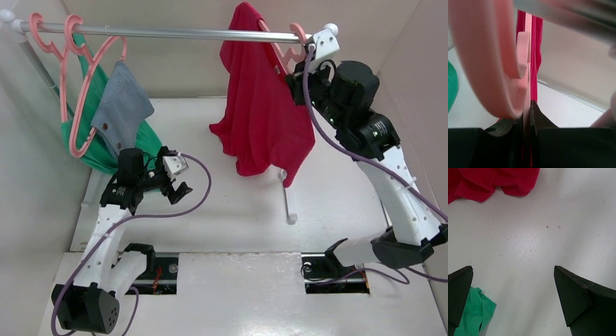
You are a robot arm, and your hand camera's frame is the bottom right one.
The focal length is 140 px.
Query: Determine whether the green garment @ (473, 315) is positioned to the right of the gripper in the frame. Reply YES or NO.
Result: NO
